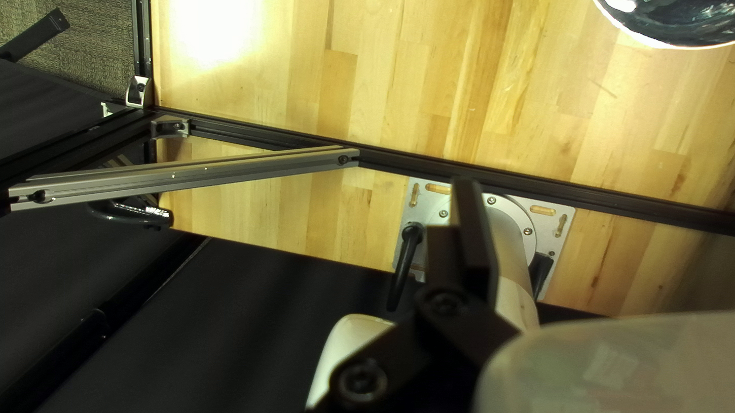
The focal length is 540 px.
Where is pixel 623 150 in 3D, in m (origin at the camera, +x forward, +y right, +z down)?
(0.547, 0.268, -0.059)

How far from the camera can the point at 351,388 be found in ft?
0.30

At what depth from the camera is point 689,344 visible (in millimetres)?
71

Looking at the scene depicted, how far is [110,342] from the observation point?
0.80 meters

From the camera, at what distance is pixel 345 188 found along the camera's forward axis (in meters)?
0.62

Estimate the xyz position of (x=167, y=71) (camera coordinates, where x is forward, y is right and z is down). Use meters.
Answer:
(0.599, -0.216, -0.146)

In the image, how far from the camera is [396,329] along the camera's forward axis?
10.4 cm

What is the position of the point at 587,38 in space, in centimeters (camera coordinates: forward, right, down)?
(50.9, 21.2, -16.3)

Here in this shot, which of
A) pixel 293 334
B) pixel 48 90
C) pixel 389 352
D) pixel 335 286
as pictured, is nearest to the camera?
pixel 389 352

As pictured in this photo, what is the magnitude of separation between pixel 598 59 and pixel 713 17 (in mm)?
158

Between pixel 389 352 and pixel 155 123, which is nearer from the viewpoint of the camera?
pixel 389 352

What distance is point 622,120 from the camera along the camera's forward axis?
0.54 metres

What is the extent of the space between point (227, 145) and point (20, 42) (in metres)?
1.39

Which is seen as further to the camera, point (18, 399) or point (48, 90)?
point (48, 90)

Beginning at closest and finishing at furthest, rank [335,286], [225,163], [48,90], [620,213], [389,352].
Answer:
[389,352], [225,163], [620,213], [335,286], [48,90]

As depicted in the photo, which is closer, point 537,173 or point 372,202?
point 537,173

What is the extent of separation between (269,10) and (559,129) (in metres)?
0.32

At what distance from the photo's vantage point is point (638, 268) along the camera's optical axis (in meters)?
0.60

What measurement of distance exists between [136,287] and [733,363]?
0.93 meters

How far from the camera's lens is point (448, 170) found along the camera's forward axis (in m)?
0.58

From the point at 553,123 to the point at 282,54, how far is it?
0.957 ft

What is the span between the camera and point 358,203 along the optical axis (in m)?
0.62

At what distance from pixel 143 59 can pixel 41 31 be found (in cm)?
127.9
